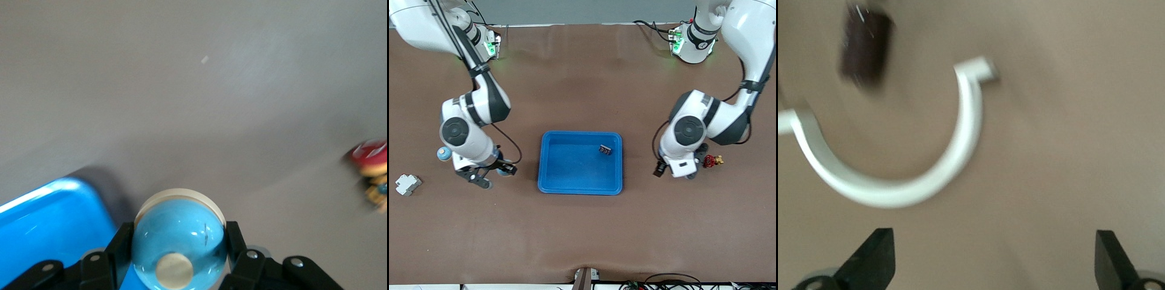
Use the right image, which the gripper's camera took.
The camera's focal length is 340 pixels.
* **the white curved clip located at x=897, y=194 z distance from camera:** 28.2 cm
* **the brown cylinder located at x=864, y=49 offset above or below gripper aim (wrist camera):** up by 10.8 cm
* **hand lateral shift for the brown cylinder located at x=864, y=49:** left by 11.3 cm
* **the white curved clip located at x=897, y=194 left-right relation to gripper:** left
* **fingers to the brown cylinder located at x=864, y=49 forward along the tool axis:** 12.2 cm
